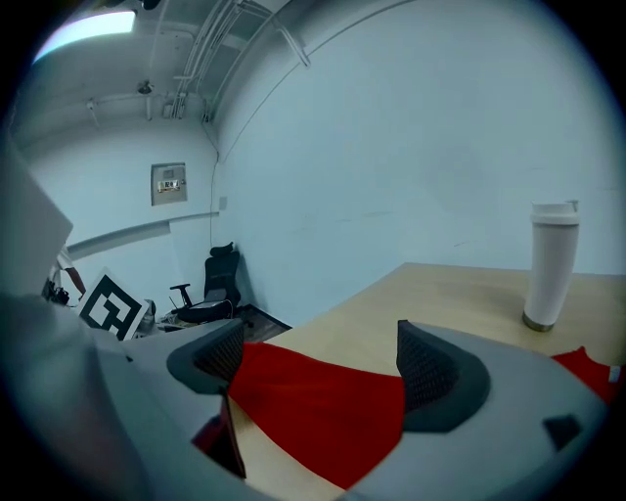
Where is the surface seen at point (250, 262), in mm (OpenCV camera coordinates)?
(-700, 138, 1551)

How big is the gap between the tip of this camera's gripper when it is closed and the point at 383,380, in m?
0.144

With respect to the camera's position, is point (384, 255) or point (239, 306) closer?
point (384, 255)

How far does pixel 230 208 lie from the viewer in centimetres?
165.1

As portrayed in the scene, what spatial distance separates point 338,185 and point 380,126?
32.8 centimetres

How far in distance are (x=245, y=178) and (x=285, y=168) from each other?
625 mm

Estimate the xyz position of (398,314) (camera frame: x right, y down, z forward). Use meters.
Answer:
(0.173, 0.133, 0.266)

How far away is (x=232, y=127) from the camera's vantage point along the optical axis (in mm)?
1307

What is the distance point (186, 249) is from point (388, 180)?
7.351 ft

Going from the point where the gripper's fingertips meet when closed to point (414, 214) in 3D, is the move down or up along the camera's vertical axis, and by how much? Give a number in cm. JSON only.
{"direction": "up", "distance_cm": 19.0}

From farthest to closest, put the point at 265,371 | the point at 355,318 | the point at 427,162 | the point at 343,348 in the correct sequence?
the point at 427,162, the point at 355,318, the point at 343,348, the point at 265,371

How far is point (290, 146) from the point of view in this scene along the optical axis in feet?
2.695

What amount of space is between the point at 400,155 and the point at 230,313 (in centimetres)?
172.0

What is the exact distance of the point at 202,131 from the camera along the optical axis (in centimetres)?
150.8

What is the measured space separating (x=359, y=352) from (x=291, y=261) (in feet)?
2.954

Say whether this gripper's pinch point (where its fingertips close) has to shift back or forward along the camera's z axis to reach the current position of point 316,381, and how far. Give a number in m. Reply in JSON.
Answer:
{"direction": "forward", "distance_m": 0.053}

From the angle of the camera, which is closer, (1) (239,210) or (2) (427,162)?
(2) (427,162)

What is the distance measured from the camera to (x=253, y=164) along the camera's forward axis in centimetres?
113.2

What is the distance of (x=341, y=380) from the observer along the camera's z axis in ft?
0.503

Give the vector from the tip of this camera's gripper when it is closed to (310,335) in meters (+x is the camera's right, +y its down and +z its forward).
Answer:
(-0.001, 0.115, 0.163)

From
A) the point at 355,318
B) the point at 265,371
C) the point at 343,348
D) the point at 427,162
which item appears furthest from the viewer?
the point at 427,162

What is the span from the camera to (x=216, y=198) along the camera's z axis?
1.798 meters

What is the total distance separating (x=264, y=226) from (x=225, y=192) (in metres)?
1.026

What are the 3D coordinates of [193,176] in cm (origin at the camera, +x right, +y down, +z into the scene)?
(-163.7, -99.5, 154.3)

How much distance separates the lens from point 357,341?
0.740 ft

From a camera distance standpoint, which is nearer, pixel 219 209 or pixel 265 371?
pixel 265 371

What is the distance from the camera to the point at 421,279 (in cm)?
38.2
